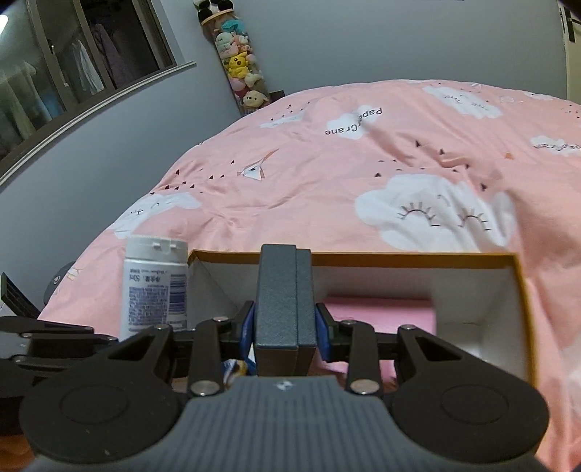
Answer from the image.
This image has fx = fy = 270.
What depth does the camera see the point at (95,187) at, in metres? 1.121 metres
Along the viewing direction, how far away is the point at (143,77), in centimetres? 130.1 centimetres
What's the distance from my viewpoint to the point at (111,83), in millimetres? 1217 millimetres
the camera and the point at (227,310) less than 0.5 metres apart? Yes
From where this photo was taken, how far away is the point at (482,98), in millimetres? 557 millimetres
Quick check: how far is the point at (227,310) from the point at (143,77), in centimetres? 170.4 centimetres
